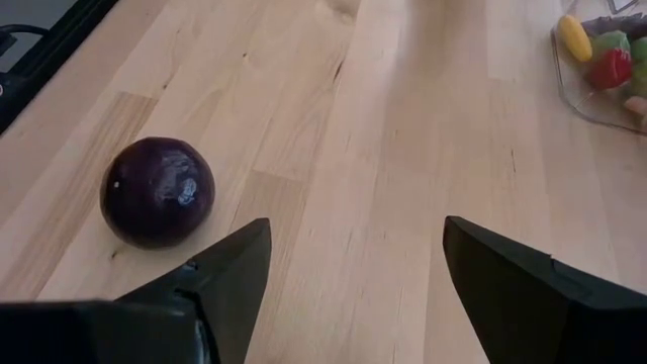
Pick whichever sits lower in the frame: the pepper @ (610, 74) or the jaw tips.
the jaw tips

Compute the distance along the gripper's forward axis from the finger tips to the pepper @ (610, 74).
~244mm

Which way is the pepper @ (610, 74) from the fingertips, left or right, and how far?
right: 276mm

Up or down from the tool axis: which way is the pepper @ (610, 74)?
up

